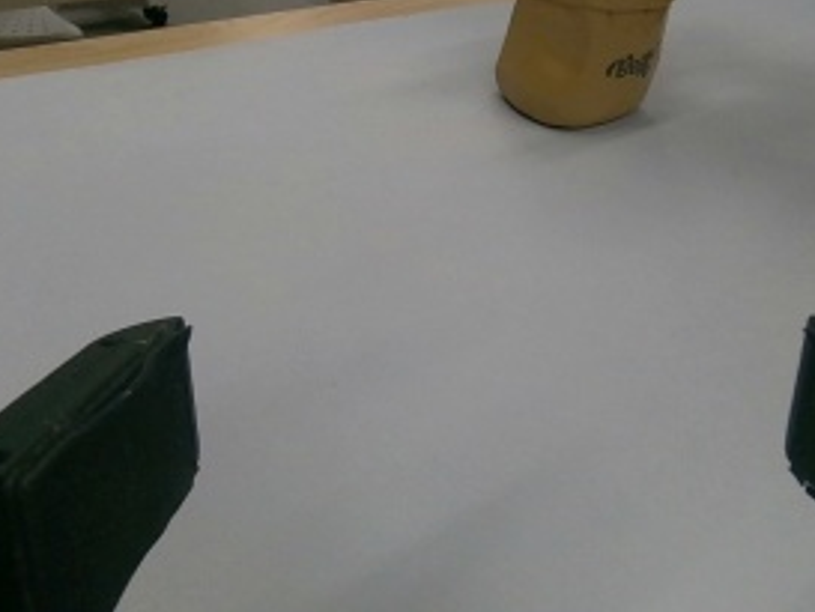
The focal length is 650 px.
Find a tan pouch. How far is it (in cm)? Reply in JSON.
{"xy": [586, 37], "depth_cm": 30.3}
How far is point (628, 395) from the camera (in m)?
0.20
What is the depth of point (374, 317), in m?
0.22
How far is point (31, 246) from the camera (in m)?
0.24
